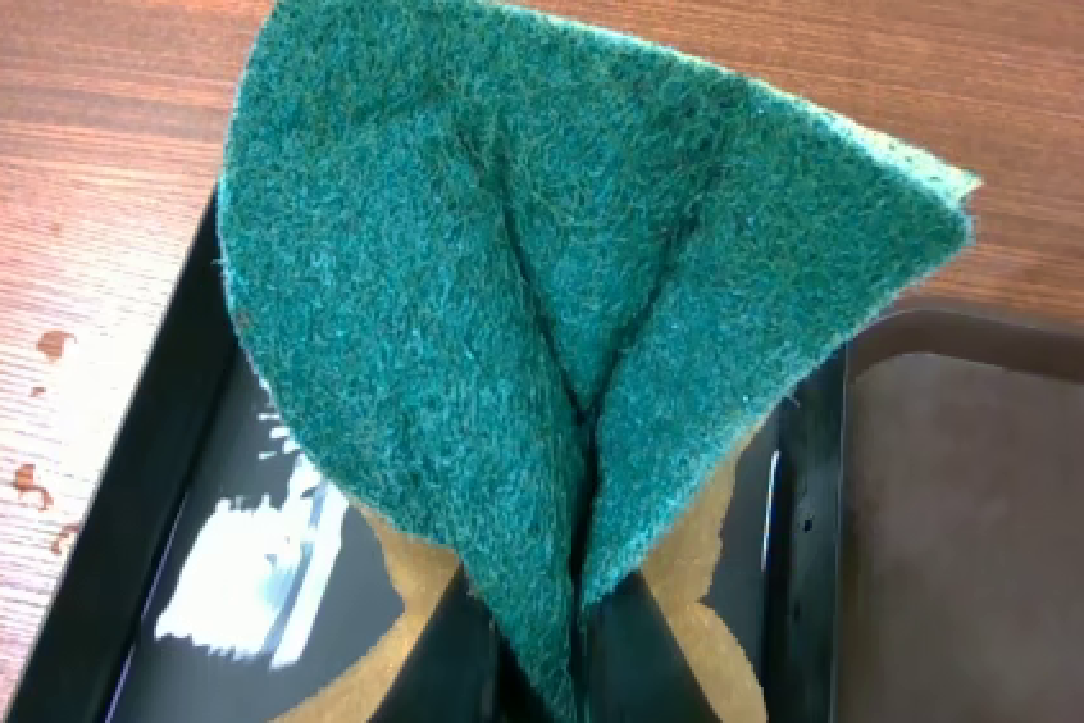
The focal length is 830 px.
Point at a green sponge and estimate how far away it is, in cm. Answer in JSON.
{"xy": [565, 237], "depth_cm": 8.0}
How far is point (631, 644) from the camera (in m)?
0.070
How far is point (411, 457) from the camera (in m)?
0.083
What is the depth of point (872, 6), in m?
0.342
